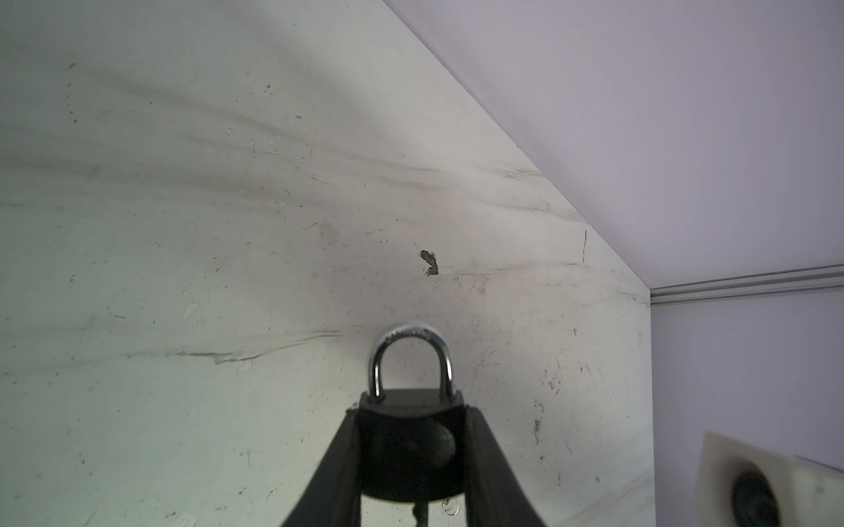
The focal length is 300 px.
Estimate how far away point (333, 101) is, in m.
0.321
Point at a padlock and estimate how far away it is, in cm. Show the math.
Pixel: (411, 421)
Endpoints: (359, 411), (465, 414)
Size in pixels = √((465 − 359)² + (414 − 411)²) = 106 px
Physical size ≈ 3.1 cm
Distance = focal length × physical size / size in pixels = 300 × 3.1 / 106 = 8.8 cm
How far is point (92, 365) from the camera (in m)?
0.185
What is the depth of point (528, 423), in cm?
38.6
